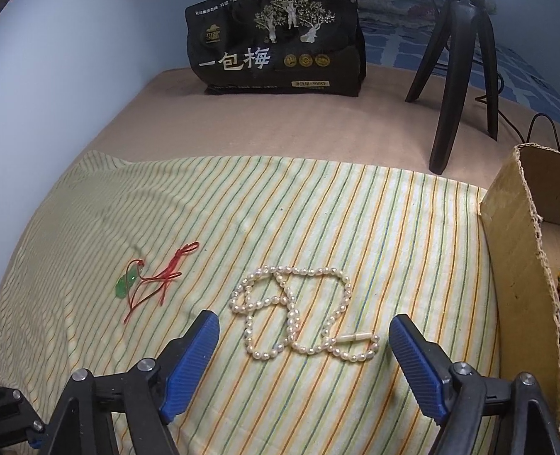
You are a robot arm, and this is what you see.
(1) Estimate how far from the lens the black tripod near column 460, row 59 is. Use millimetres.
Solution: 129 millimetres
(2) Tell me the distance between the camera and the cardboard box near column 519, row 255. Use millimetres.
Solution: 81 millimetres
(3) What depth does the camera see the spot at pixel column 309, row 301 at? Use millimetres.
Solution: 136 millimetres
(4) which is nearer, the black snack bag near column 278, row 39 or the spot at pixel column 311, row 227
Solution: the spot at pixel column 311, row 227
